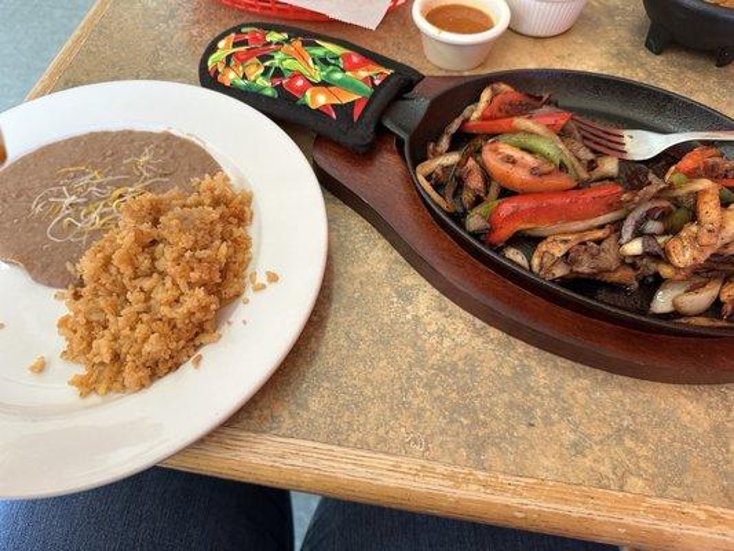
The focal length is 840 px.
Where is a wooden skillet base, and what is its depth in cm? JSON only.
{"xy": [500, 294], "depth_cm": 49.4}
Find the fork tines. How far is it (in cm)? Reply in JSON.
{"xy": [601, 137], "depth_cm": 55.6}
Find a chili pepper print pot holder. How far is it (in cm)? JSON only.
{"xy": [306, 79], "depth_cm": 57.9}
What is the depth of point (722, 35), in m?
0.61
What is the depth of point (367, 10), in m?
0.66
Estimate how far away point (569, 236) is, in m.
0.50
